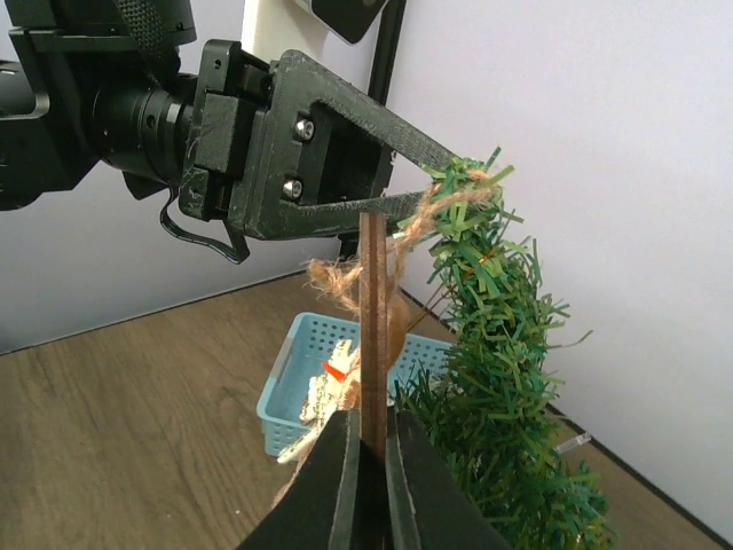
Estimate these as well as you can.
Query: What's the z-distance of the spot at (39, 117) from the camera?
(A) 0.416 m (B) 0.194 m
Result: B
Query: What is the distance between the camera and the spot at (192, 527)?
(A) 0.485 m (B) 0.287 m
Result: A
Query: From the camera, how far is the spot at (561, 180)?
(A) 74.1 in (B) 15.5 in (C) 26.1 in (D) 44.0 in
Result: C
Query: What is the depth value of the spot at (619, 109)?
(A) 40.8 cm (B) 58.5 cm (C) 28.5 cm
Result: B
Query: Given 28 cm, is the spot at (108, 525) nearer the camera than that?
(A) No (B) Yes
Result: A
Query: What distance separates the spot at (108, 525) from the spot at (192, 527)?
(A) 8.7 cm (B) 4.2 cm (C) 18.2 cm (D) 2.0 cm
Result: A
